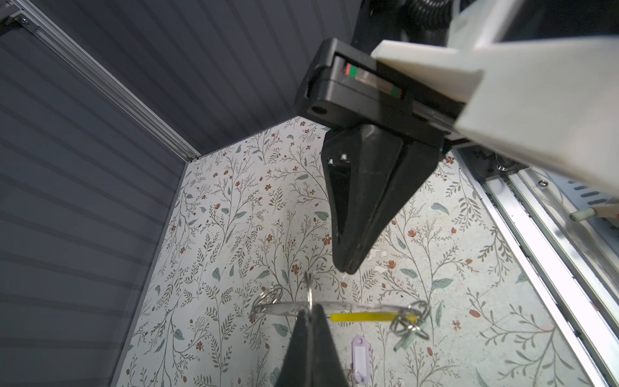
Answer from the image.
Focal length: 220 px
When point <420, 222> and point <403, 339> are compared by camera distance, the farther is point <420, 222>.
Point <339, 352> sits 0.305 m from the camera.
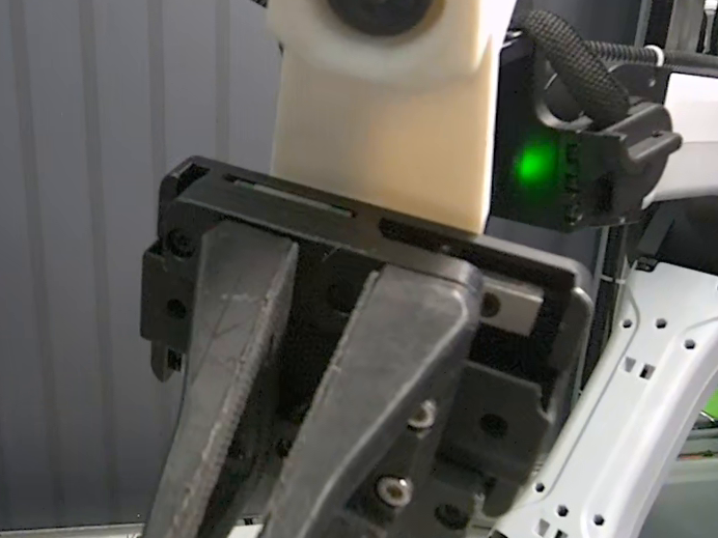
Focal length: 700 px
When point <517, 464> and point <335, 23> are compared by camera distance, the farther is point <517, 464>.
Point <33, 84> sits 0.542 m from the camera.
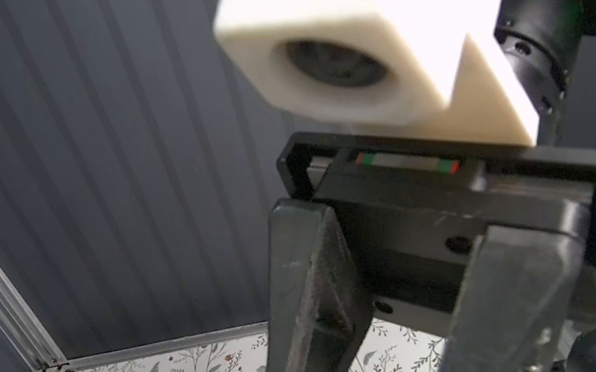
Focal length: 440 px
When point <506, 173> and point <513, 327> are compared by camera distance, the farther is point <506, 173>.
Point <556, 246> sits 0.101 m from the camera.
